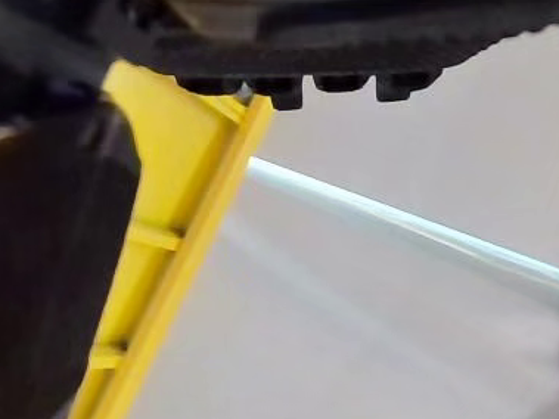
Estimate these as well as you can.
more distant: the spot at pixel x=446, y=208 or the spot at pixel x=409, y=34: the spot at pixel x=446, y=208
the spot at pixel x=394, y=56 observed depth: 2.7 in
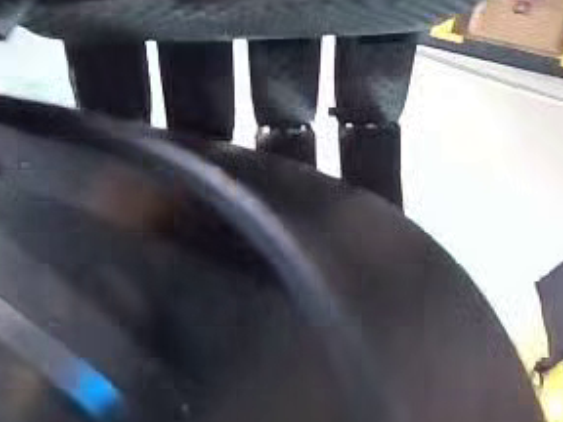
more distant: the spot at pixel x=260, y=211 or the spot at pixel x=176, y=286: the spot at pixel x=176, y=286
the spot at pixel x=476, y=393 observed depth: 3.1 in
